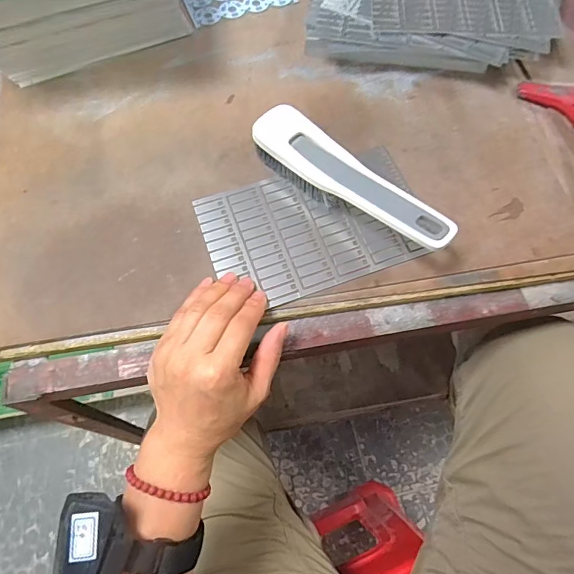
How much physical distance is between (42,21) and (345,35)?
0.296m

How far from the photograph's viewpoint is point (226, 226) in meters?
0.381

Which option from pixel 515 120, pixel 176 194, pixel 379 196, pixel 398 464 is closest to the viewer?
pixel 379 196

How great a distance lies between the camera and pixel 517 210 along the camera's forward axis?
385 millimetres

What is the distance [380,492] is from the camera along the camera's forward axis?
0.949 meters

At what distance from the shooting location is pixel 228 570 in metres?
0.431

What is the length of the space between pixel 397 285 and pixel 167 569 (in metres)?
0.270

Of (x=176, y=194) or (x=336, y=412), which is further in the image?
(x=336, y=412)

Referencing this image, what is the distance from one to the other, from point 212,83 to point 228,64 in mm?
31

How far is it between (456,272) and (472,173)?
4.32 inches

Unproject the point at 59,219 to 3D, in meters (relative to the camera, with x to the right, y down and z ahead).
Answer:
(-0.201, -0.059, 0.381)

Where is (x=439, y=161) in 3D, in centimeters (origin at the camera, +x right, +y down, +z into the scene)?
(14.4, -11.9, 40.9)

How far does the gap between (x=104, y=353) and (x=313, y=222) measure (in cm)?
20.7

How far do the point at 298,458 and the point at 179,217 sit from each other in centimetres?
79.5

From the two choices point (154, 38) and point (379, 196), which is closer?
point (379, 196)

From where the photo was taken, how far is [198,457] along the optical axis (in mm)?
314

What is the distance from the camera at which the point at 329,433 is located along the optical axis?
40.78 inches

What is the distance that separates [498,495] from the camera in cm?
38.7

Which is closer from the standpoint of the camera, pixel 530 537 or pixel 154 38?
pixel 530 537

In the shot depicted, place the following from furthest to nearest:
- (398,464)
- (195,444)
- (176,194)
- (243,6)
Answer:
1. (398,464)
2. (243,6)
3. (176,194)
4. (195,444)

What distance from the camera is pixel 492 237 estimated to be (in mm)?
375

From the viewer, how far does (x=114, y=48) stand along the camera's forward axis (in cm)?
46.0

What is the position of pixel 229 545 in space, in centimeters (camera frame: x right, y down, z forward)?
(-5.9, 26.6, 44.4)
